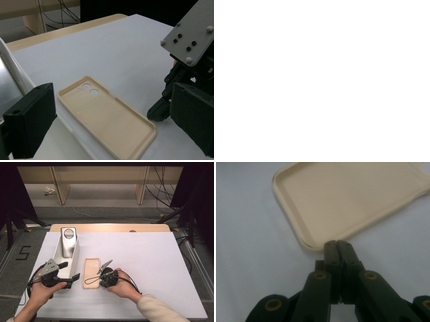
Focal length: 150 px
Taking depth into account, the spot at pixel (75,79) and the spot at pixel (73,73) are 2.2 centimetres apart.
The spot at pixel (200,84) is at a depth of 18.9 centimetres.
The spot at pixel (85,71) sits 32.3 centimetres from the camera.
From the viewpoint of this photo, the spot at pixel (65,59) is 35.1 centimetres away.
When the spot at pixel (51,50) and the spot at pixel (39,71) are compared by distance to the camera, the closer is the spot at pixel (39,71).
